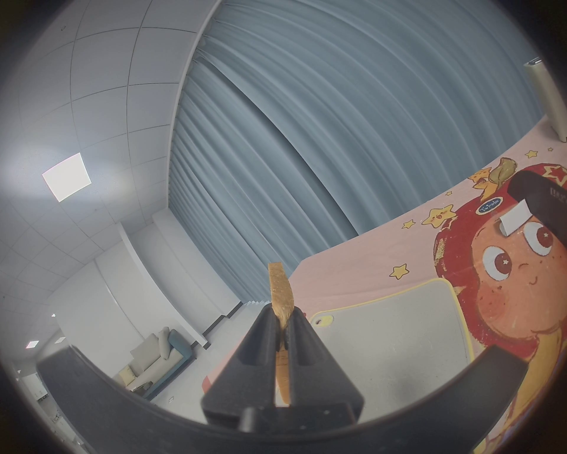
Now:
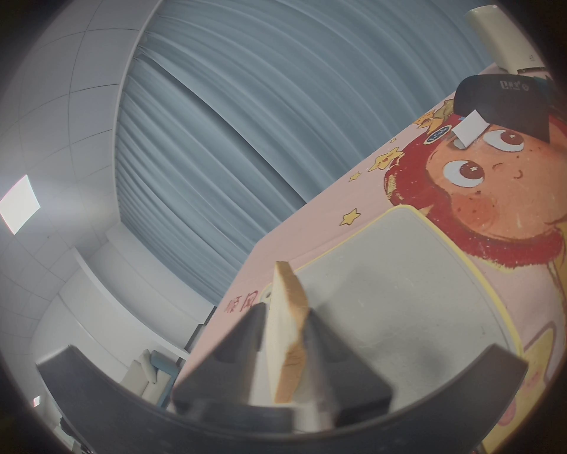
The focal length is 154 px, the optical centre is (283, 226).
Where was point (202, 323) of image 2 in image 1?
[225, 314]
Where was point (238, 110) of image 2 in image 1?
[297, 127]
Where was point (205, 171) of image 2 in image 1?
[258, 179]
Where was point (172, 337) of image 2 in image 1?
[194, 321]
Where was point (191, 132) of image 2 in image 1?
[248, 141]
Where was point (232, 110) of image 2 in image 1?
[291, 125]
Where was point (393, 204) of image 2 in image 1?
[437, 274]
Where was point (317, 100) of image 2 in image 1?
[375, 127]
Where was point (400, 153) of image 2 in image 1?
[454, 215]
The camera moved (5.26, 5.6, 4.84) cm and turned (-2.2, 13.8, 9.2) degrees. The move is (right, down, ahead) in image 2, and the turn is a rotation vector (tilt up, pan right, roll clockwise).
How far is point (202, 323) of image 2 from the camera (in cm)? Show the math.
Same point in image 1: (225, 314)
Lens distortion: too large to triangulate
Depth ~ 263.7 cm
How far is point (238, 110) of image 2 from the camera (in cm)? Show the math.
Same point in image 1: (297, 127)
Lens distortion: too large to triangulate
Depth ~ 78.5 cm
